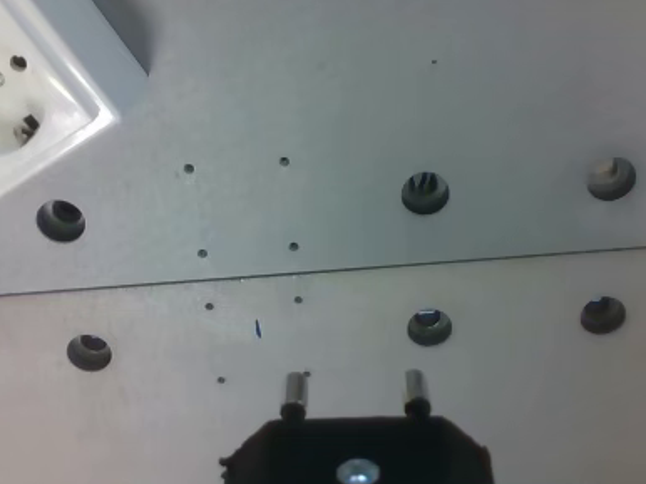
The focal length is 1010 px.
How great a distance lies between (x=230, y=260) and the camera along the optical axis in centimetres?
40.0

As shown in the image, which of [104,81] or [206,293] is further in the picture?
[206,293]

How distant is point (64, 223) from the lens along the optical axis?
397 mm

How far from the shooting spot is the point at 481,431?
44.0 cm

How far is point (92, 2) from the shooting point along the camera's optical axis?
35.4 cm

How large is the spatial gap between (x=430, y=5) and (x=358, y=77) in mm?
35

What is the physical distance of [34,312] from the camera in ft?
1.349

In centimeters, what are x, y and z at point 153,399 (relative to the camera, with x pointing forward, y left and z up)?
(43.0, 7.1, -6.5)

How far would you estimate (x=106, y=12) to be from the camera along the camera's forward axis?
1.168ft

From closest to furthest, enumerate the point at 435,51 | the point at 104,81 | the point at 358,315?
the point at 104,81 → the point at 435,51 → the point at 358,315

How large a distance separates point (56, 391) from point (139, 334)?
0.046m

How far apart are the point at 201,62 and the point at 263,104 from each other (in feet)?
0.086

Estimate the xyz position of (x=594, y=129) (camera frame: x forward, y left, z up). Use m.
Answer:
(0.377, -0.099, 0.041)

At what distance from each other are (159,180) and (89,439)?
0.415 ft

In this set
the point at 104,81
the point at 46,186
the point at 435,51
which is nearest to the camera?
the point at 104,81

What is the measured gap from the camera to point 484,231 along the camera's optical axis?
0.395 meters

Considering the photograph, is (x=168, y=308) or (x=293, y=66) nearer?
(x=293, y=66)

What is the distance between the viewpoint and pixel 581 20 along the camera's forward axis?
1.177 ft

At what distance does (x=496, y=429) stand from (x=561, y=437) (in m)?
0.029

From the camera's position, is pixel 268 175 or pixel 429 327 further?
pixel 429 327

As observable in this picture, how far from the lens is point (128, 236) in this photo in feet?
1.297

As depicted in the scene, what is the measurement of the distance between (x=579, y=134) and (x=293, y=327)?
0.440 ft

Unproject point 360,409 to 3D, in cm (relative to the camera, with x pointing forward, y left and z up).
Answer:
(43.3, -1.6, -7.0)
